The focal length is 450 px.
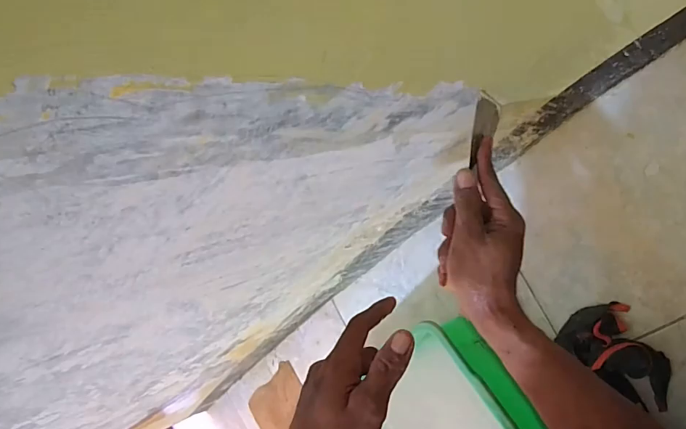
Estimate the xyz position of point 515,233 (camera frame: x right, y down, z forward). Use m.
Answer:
(0.137, 0.014, 0.336)

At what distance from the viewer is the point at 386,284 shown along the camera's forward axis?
772 mm

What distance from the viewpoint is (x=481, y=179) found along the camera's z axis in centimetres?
35.5

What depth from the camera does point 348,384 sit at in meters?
0.277

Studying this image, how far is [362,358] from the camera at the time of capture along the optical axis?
30.3cm

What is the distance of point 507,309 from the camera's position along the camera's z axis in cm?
32.4

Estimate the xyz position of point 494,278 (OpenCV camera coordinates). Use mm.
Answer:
(116, 49, 327)

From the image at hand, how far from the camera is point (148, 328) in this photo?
0.441 metres

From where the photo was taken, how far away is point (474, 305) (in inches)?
13.22

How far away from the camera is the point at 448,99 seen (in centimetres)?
32.5

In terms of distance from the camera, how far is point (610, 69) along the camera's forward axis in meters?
0.403
